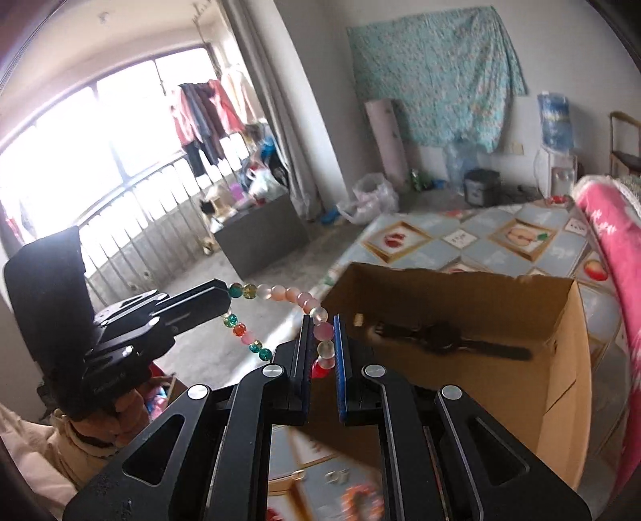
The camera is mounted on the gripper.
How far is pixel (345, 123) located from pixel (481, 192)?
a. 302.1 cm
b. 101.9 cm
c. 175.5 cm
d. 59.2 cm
b.
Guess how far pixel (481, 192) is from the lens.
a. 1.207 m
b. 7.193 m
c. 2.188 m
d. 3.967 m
a.
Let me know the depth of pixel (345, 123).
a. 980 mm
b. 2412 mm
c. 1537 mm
c.
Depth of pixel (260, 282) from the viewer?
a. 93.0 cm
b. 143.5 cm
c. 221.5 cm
b.
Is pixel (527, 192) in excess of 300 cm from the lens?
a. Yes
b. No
b.
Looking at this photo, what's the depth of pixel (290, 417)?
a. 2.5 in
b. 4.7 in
a.
